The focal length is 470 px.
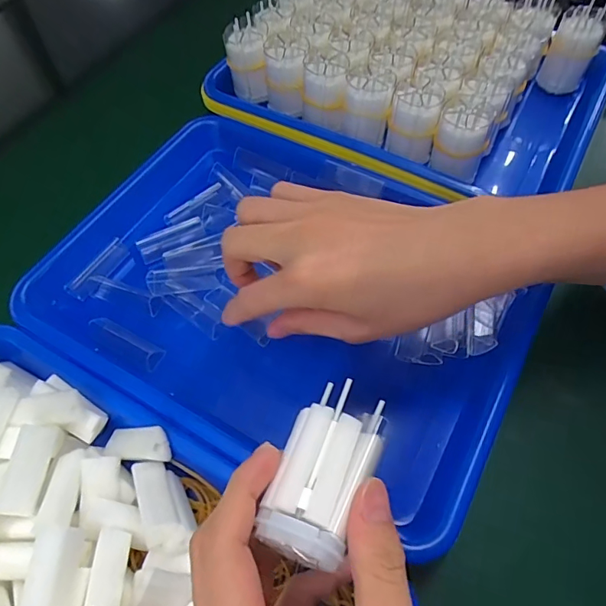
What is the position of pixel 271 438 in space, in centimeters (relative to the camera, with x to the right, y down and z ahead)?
(-2.1, 8.8, 30.6)

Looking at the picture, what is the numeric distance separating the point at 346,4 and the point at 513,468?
0.426 metres

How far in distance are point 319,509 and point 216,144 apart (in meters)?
0.346

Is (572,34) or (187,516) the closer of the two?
(187,516)

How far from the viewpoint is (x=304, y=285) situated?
9.08 inches

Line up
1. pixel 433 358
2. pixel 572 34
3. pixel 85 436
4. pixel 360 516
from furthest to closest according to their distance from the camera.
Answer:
pixel 572 34
pixel 433 358
pixel 85 436
pixel 360 516

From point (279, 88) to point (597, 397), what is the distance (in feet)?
1.187

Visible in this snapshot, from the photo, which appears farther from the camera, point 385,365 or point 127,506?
point 385,365

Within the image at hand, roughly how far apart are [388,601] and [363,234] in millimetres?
160

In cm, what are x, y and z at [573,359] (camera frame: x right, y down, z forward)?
(21.3, 4.4, 36.9)

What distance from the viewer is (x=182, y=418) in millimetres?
284

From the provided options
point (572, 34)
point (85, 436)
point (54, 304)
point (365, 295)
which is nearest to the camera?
point (365, 295)

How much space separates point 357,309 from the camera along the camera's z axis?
0.799ft

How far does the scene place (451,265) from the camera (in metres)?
0.233

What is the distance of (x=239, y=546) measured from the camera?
16.5 cm

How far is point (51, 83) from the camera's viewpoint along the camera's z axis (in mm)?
1366

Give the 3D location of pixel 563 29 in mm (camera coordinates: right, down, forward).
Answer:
(237, -249, 430)

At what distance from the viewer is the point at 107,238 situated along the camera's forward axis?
391 mm

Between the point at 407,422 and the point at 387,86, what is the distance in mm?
257

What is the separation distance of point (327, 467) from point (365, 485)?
0.68 inches

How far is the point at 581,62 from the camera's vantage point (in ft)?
1.409

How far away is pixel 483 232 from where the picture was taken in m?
0.237

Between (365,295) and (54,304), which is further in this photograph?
(54,304)
